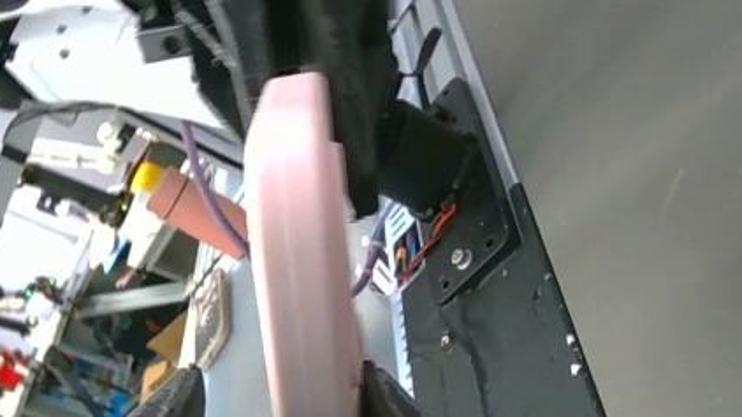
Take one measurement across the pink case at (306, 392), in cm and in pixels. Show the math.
True size ≈ 1.5 cm
Edge pixels: (271, 396), (360, 386)
Size in pixels = √((360 - 271)² + (396 - 386)²) = 90 px
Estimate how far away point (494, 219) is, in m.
0.415
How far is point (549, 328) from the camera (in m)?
0.349
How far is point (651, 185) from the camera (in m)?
0.327
